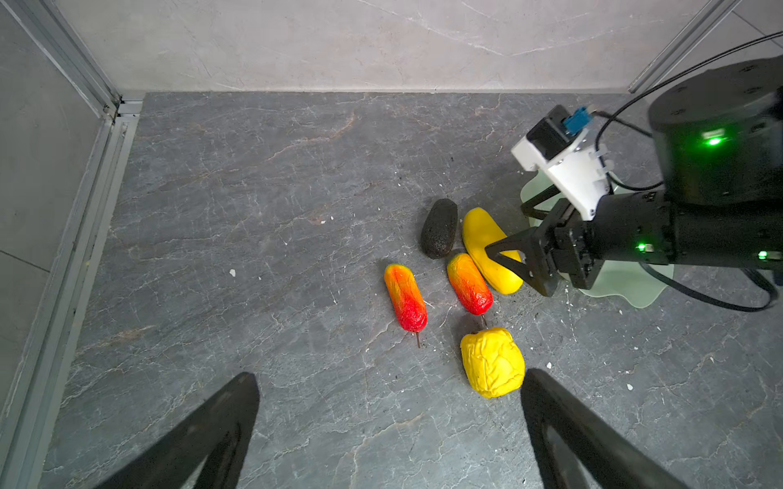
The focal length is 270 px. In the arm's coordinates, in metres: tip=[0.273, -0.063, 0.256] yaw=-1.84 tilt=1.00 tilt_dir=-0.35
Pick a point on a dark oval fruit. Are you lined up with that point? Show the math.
Dark oval fruit: at (439, 231)
Spot straight below the gripper: (359, 403)
Offset right in the image ≈ 0.098 m
Offset up in the image ≈ 0.193 m
Image right, in the arm's axes = (cos(yaw), sin(yaw)) = (cos(-1.84), sin(-1.84)) = (-0.266, -0.964)
Image up, in the arm's axes = (-sin(yaw), cos(yaw)) = (0.964, -0.266)
Move = offset right * image right + offset up * image up = 0.098 * (-0.266, -0.964) + 0.193 * (0.964, -0.266) = (0.160, -0.146) m
Target = tip + move = (0.273, -0.063) + (0.160, -0.146) = (0.433, -0.209) m
Length of the move = sqrt(0.160^2 + (-0.146)^2) = 0.217 m
Lined up (within 0.02 m)? 0.217 >= 0.02, so no
